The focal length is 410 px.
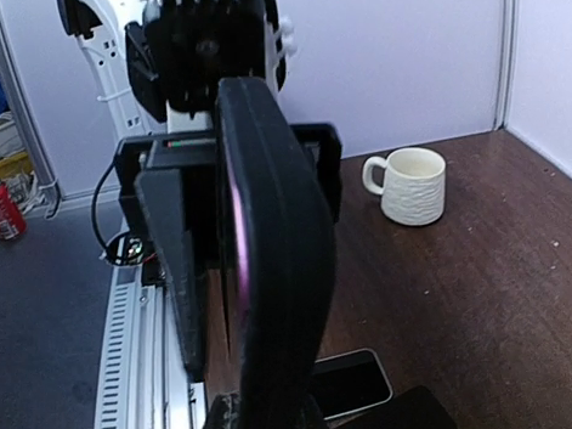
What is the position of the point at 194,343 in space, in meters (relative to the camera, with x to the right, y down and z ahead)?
(-0.029, 0.042, 0.128)

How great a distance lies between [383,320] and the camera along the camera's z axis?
477 mm

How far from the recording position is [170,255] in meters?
0.14

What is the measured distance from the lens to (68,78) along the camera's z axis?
25.35 inches

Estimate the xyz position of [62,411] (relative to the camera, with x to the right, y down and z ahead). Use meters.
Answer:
(-0.254, 0.231, 0.391)

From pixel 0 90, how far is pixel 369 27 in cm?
81.5

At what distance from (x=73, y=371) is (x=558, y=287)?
2.092 feet

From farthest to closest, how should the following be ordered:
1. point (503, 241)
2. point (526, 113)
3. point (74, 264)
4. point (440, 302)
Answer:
point (526, 113)
point (74, 264)
point (503, 241)
point (440, 302)

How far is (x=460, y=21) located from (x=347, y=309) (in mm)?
639

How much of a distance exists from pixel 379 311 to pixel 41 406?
0.43 m

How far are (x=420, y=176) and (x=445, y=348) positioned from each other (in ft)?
0.94

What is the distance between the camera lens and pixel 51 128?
0.69 m

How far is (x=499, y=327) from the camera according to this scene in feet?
1.44

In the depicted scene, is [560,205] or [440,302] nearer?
[440,302]

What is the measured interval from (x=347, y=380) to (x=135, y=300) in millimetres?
303

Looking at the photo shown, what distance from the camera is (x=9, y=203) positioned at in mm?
638

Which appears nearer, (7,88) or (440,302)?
(440,302)

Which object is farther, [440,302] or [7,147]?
[7,147]

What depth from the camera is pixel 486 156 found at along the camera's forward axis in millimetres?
754

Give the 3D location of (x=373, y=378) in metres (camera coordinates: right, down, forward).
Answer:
(0.094, 0.174, 0.409)

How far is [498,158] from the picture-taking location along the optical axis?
2.440ft

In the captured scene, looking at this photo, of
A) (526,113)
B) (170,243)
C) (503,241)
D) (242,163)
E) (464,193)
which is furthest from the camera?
(526,113)

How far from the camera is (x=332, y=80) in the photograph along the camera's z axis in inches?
29.78
